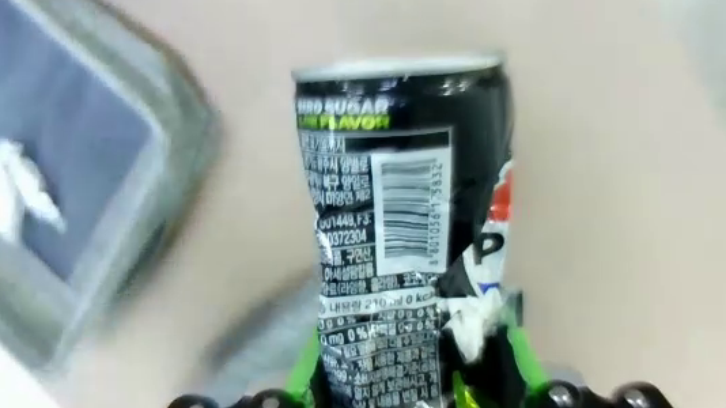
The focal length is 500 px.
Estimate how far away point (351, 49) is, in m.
0.294
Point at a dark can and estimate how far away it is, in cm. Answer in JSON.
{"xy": [407, 138], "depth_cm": 10.1}
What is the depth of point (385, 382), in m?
0.118
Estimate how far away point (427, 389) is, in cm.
12.0
